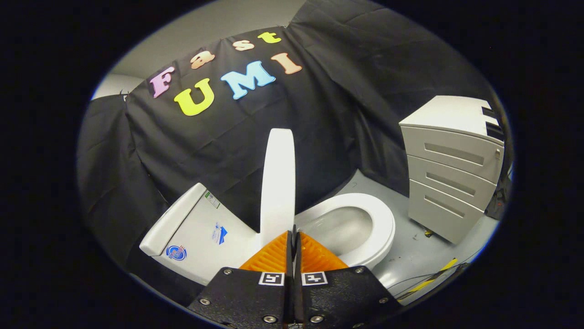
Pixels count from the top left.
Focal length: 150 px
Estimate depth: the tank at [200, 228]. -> 11.8 in
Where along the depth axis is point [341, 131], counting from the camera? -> 48.4 in
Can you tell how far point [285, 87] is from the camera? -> 40.7 in
